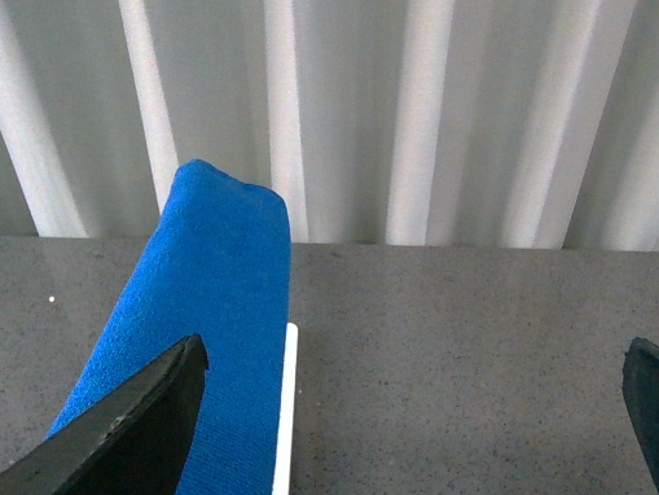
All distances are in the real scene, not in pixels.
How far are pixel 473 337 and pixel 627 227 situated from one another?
30.2 centimetres

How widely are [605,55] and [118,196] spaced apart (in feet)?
1.96

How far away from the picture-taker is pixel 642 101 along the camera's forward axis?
57.6cm

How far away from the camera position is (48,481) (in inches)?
2.57

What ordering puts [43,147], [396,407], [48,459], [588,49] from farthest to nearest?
1. [43,147]
2. [588,49]
3. [396,407]
4. [48,459]

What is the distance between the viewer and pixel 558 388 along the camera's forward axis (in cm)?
45.7

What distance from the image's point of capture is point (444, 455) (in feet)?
1.30

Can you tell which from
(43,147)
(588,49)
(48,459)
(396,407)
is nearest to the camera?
(48,459)

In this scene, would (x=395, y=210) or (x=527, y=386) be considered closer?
(x=527, y=386)

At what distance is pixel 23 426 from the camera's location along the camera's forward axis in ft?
1.40

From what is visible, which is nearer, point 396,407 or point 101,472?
point 101,472

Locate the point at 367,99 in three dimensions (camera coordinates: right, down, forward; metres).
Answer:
(0.043, -0.168, 0.586)

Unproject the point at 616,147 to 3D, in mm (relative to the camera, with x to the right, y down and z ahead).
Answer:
(354, -124, 612)

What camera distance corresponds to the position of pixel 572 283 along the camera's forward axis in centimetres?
60.0

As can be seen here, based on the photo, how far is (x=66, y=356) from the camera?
492 mm

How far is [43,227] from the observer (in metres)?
0.68

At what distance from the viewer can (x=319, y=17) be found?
51.5 cm

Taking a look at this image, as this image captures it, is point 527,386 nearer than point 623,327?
Yes

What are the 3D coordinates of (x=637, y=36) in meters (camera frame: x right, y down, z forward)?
(0.334, -0.228, 0.536)

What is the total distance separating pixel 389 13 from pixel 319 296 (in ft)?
1.01

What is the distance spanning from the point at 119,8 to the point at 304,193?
0.27 m

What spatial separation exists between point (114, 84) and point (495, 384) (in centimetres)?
51.7

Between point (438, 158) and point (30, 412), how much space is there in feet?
1.55
